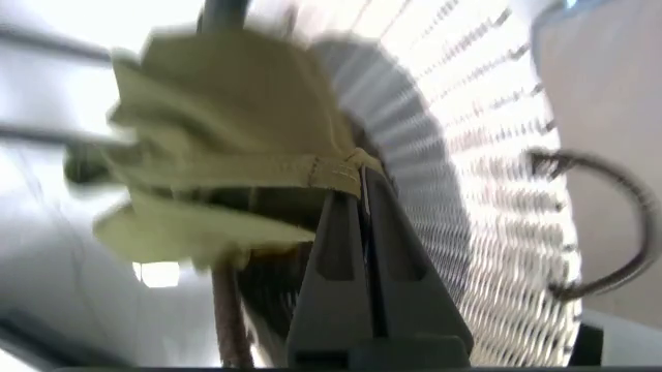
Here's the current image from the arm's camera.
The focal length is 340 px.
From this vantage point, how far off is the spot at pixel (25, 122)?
499 millimeters
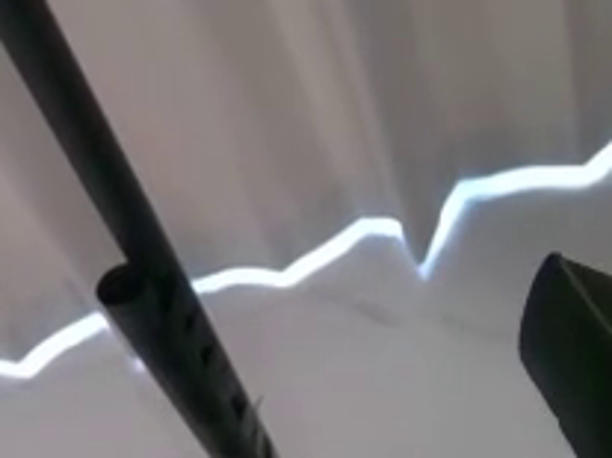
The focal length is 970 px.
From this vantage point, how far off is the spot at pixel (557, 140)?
1320 millimeters
